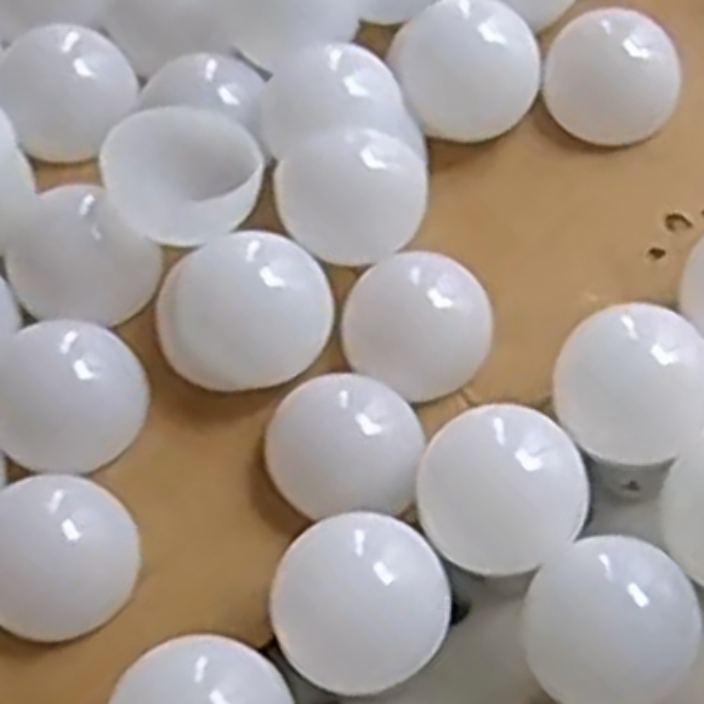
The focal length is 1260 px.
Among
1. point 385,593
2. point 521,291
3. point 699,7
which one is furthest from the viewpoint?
point 699,7

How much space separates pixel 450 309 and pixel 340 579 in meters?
0.140

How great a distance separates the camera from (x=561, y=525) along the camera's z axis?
471mm

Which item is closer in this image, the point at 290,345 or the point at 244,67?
the point at 290,345

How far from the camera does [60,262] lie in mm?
572

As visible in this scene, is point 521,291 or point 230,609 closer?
point 230,609

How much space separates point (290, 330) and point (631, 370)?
14.5 centimetres

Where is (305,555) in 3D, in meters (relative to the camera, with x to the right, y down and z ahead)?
(-0.017, 0.076, 0.472)

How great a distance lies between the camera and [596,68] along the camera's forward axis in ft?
1.974

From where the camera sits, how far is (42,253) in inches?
22.60

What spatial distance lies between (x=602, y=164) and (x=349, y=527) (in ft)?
0.758

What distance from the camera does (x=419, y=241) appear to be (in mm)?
579

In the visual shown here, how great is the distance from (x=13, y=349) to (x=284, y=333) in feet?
0.377

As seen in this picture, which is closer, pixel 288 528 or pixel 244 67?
pixel 288 528

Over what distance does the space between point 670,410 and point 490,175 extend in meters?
0.166

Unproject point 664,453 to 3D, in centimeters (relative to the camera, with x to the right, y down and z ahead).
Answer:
(12.4, 4.0, 48.6)

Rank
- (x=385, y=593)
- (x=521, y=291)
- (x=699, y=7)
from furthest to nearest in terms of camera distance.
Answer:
(x=699, y=7) → (x=521, y=291) → (x=385, y=593)

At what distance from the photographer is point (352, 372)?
1.805 feet

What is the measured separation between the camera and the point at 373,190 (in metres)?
0.554

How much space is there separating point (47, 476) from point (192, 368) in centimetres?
7.5

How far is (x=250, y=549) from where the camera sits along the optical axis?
20.70 inches

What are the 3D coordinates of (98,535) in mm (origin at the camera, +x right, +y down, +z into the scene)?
(-101, 75, 519)

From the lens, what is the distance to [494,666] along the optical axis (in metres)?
0.528
